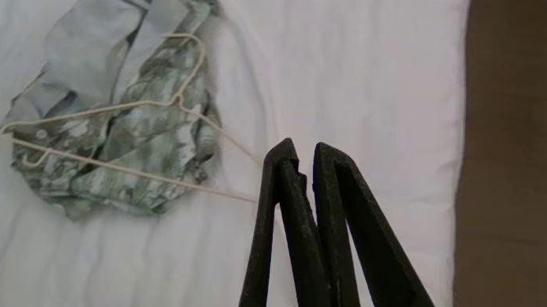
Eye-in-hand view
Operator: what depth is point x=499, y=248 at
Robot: ~47.6 in.
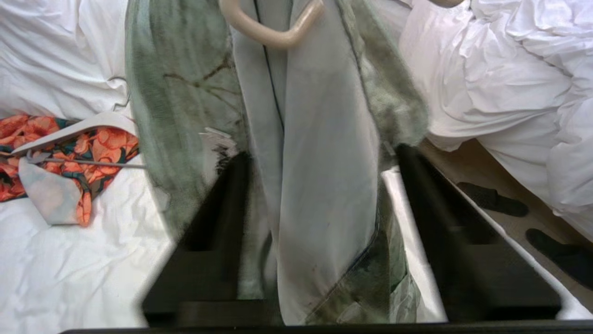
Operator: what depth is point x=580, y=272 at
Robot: ~40.3 in.
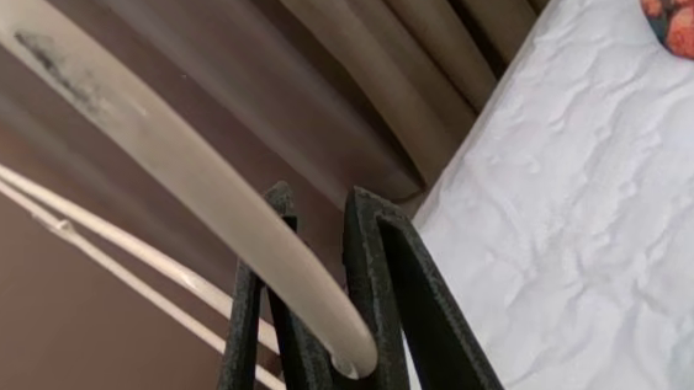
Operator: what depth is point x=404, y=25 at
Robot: ~72.4 in.
